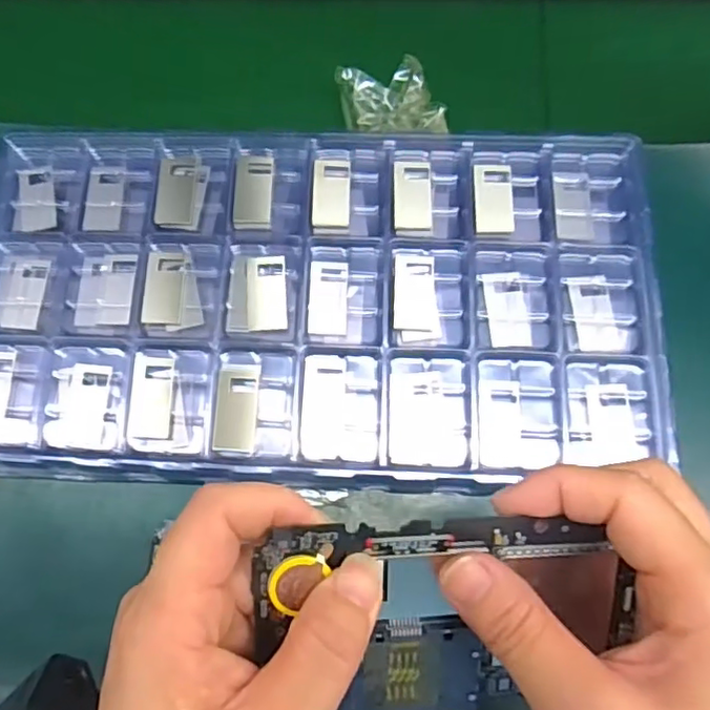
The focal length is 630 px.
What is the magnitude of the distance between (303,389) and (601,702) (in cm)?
20.8

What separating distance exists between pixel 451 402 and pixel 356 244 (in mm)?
106

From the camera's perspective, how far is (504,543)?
20.1 centimetres

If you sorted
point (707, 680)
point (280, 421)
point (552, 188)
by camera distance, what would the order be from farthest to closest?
point (552, 188) → point (280, 421) → point (707, 680)

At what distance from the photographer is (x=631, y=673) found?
17.3 cm

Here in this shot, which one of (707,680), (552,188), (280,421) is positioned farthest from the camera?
(552,188)

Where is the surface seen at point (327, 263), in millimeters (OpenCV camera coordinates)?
(-16, -54, 361)

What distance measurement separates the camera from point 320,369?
34.2 centimetres

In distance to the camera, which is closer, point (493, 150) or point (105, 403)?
point (105, 403)

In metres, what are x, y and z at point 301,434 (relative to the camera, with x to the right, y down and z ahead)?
(-0.029, 0.042, 0.334)

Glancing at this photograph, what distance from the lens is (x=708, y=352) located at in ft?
1.23

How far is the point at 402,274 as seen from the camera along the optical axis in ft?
1.17

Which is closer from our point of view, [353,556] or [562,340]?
[353,556]

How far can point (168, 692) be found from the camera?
16.1cm

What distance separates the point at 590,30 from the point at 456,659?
1.981 ft

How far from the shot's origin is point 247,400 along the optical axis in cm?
33.8

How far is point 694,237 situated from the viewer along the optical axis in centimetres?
38.1

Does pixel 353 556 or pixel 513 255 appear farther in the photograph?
pixel 513 255

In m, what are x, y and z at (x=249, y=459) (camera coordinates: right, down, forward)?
(-0.056, 0.055, 0.331)

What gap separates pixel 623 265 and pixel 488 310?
7.9 centimetres

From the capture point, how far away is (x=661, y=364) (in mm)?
339

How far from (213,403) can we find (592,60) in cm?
52.1

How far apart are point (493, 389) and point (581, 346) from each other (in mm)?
55
